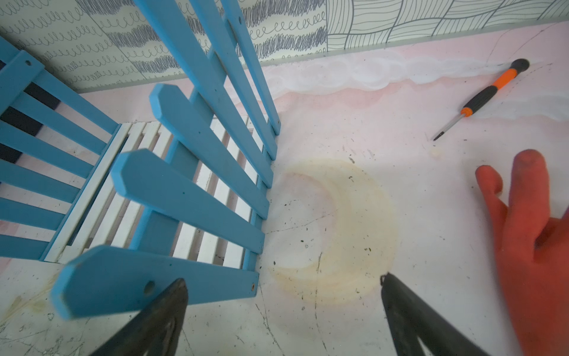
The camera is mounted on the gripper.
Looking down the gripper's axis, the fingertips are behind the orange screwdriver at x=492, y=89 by 7.2 inches.
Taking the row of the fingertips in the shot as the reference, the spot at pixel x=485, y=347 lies below it.
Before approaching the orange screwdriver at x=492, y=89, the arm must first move 9.5 inches right and 2.6 inches up.
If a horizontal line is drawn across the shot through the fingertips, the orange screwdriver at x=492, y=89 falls above it.
